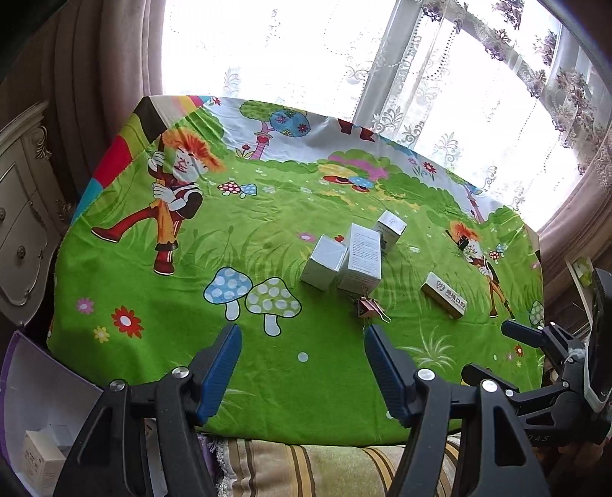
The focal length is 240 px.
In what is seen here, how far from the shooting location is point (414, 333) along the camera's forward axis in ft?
0.86

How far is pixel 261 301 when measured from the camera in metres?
0.24

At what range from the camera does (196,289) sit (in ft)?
0.75

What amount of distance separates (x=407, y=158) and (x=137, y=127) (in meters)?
0.60

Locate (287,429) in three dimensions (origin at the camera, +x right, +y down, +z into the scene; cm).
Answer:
(-1.2, 14.5, 17.0)

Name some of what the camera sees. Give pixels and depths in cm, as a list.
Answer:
- small white cube-shaped box (389, 227): 30.9 cm
- smaller silver-grey box (324, 261): 24.3 cm
- bright green cartoon-print cloth (145, 291): 21.0 cm
- pink metal binder clip (366, 307): 23.7 cm
- narrow beige dental-product box (446, 294): 29.2 cm

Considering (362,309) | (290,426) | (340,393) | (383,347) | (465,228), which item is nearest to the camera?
(383,347)

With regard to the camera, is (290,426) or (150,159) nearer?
(290,426)

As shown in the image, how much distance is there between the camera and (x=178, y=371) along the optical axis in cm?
7.0

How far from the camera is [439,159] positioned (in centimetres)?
57.5

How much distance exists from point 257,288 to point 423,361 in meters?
0.21

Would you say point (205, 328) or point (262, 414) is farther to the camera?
point (205, 328)

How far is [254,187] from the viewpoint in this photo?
0.36 meters

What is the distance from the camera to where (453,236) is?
43.2cm

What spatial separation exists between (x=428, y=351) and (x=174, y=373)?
0.921ft

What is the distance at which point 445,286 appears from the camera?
0.30 metres

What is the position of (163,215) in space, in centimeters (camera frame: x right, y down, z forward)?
(-18.4, -6.6, 27.3)

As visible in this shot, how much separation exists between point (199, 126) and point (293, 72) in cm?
30.9
